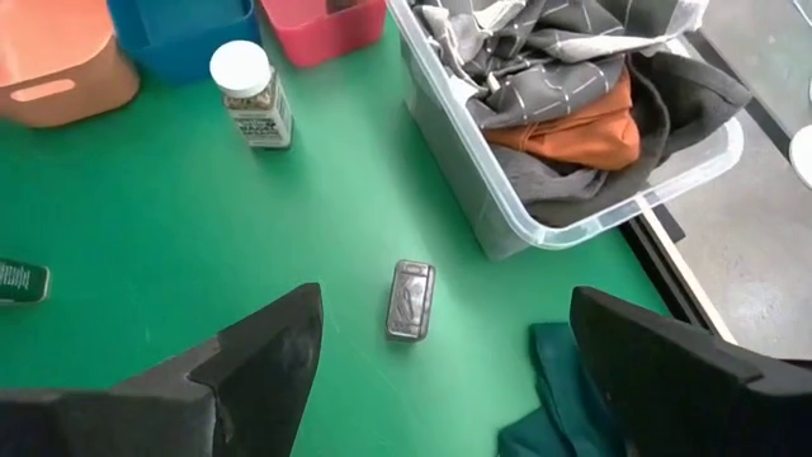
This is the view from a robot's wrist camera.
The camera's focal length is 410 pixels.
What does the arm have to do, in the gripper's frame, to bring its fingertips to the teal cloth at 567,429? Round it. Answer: Right 0.12 meters, down 0.23 meters, forward 0.17 meters.
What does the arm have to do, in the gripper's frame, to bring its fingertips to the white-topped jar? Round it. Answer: Left 0.14 meters, up 0.06 meters, forward 0.25 meters.
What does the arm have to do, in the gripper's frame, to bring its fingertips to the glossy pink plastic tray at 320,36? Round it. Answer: Left 0.10 meters, up 0.10 meters, forward 0.37 meters.
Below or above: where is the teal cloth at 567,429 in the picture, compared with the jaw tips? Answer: Below.
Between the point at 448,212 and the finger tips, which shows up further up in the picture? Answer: The point at 448,212.
